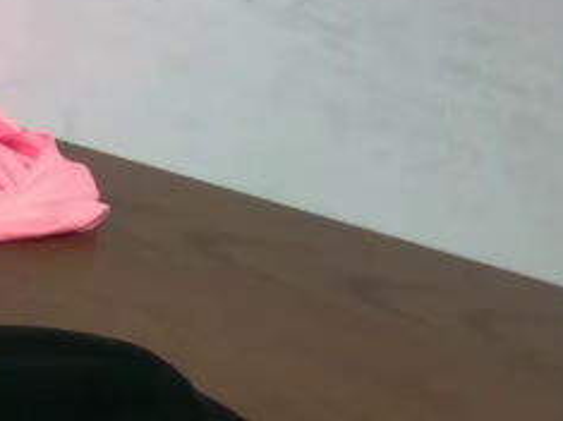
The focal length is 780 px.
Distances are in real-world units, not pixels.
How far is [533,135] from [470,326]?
0.164m

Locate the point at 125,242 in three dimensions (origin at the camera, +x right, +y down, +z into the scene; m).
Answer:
(-0.102, 0.021, 0.497)

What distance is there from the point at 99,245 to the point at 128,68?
0.165 m

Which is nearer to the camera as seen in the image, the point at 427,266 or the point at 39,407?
the point at 39,407

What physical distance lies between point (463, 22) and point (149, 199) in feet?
0.842

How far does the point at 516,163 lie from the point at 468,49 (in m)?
0.103

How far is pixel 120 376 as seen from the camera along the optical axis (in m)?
0.306

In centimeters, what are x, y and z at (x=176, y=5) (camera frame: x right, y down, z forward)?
(-7.8, -14.7, 57.1)

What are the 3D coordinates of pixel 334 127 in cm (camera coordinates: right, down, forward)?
(3.7, -6.2, 62.2)

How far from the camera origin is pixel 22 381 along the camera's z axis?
270 millimetres

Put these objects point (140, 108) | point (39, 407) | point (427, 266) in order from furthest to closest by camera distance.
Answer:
point (427, 266) → point (140, 108) → point (39, 407)

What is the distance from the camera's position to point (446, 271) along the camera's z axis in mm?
644

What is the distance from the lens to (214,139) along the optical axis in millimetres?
616

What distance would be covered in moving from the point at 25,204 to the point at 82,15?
0.171m

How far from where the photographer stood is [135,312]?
433 millimetres

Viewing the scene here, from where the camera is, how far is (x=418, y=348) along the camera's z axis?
51.7cm

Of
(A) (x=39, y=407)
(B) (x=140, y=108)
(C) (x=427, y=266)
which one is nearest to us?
(A) (x=39, y=407)

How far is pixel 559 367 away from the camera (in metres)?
0.566

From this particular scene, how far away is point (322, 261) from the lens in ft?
1.893

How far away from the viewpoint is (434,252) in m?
0.669

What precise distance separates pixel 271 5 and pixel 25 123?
0.676ft
